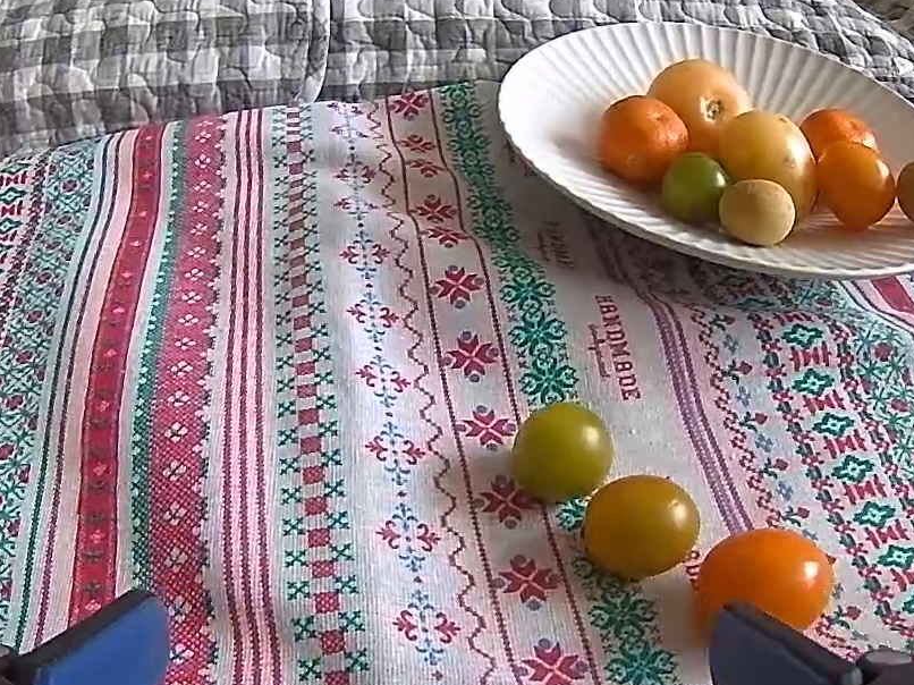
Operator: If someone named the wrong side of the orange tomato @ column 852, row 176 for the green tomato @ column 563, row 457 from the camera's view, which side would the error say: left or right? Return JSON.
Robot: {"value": "right"}
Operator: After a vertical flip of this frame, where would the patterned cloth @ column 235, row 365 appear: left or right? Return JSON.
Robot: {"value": "left"}
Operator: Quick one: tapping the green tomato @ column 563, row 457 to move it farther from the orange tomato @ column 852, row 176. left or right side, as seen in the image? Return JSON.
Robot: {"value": "right"}
